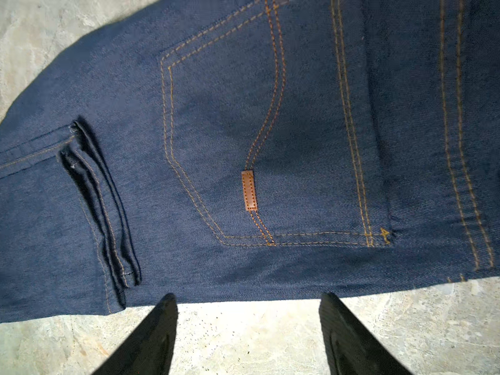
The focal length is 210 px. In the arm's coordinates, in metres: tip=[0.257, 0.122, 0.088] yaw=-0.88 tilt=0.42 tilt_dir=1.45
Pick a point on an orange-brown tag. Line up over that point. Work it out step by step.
Orange-brown tag: at (247, 173)
Where the gripper would land: (272, 239)
Gap right in the image ≈ -0.019 m
Gap up in the image ≈ 0.048 m
Image right, in the arm's axes = (cos(yaw), sin(yaw)) = (cos(-0.88), sin(-0.88)) = (0.637, -0.771)
Image up, in the arm's axes = (-sin(yaw), cos(yaw)) = (0.771, 0.637)
Move = gap right × image right + gap up × image up = -0.019 × (0.637, -0.771) + 0.048 × (0.771, 0.637) = (0.025, 0.045) m
New position = tip + move = (0.257, 0.122) + (0.025, 0.045) = (0.282, 0.167) m
Distance to move = √(0.025² + 0.045²) = 0.051 m
Lined up to begin with (within 0.02 m)? 0.051 ≥ 0.02, so no
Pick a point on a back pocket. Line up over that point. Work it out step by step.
Back pocket: at (269, 143)
Where the gripper would land: (272, 239)
Gap right in the image ≈ -0.003 m
Gap up in the image ≈ 0.069 m
Image right, in the arm's axes = (cos(yaw), sin(yaw)) = (cos(-0.88), sin(-0.88)) = (0.637, -0.771)
Image up, in the arm's axes = (-sin(yaw), cos(yaw)) = (0.771, 0.637)
Move = gap right × image right + gap up × image up = -0.003 × (0.637, -0.771) + 0.069 × (0.771, 0.637) = (0.051, 0.046) m
New position = tip + move = (0.257, 0.122) + (0.051, 0.046) = (0.308, 0.168) m
Distance to move = √(0.051² + 0.046²) = 0.069 m
Lined up to begin with (within 0.02 m)? 0.069 ≥ 0.02, so no
